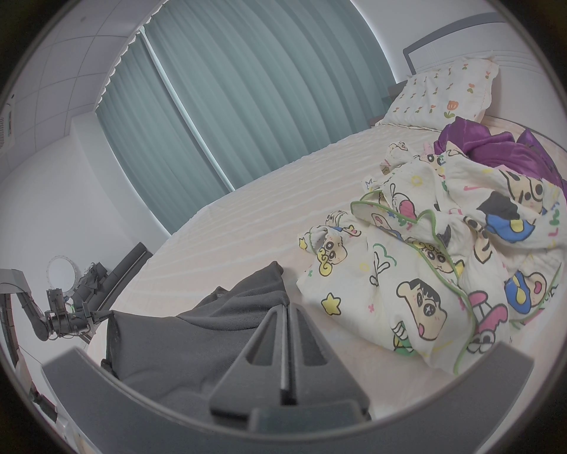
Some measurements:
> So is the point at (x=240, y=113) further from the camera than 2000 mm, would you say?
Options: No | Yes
No
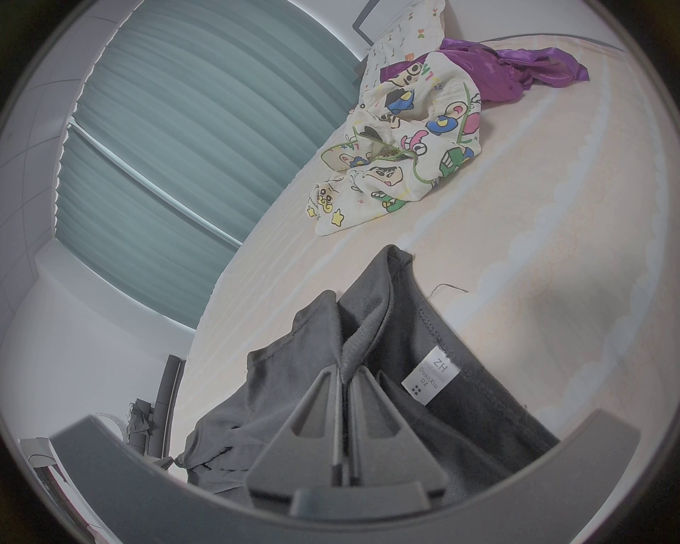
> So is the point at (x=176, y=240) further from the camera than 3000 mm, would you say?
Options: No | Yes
No
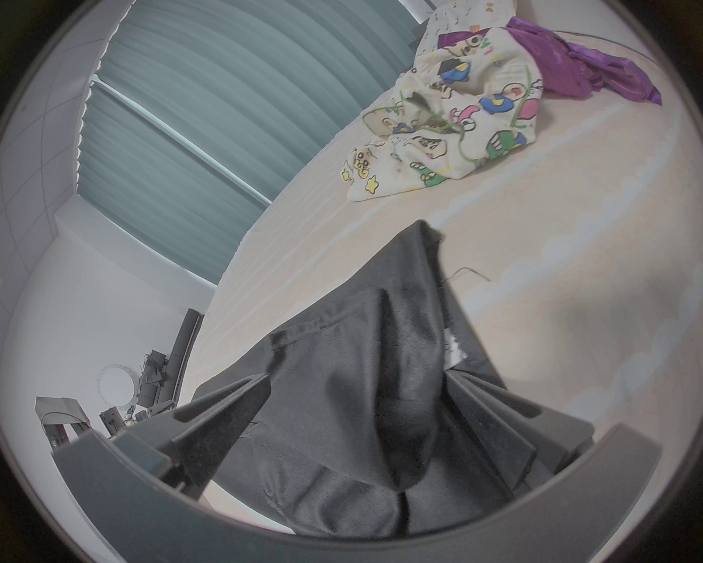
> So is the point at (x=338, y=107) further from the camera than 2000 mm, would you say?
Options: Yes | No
No
